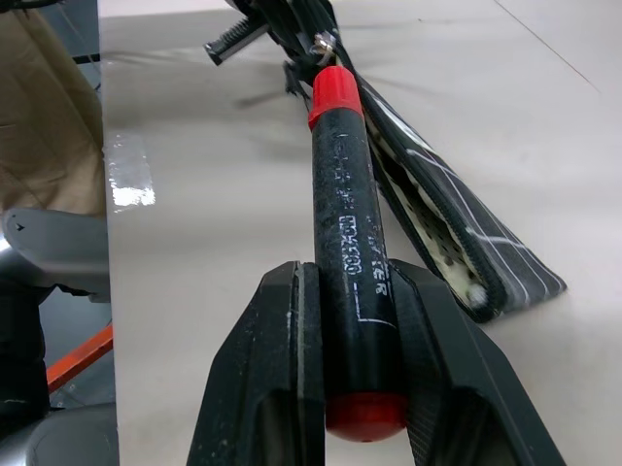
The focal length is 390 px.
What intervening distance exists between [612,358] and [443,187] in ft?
0.423

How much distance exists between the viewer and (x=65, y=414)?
0.996 ft

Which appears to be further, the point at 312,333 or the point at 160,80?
the point at 160,80

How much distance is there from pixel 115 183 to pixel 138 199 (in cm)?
2.4

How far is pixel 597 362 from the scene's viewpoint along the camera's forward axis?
7.67 inches

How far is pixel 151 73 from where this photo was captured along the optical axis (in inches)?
13.18

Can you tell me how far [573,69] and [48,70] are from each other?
68.3 cm

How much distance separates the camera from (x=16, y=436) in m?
0.282

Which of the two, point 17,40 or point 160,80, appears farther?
point 17,40

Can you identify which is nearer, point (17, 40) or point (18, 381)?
point (18, 381)

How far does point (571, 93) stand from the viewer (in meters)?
0.318

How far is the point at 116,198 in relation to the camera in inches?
10.11

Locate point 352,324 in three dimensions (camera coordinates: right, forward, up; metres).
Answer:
(0.009, 0.075, -0.018)

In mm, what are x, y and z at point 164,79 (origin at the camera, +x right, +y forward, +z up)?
(-121, 329, 132)

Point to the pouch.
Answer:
[458, 252]

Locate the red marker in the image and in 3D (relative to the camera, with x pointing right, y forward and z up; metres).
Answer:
(350, 233), at (0.011, 0.092, 0.000)

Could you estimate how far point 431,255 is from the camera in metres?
0.186

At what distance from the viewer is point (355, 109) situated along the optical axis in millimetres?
127

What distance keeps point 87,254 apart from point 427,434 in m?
0.421
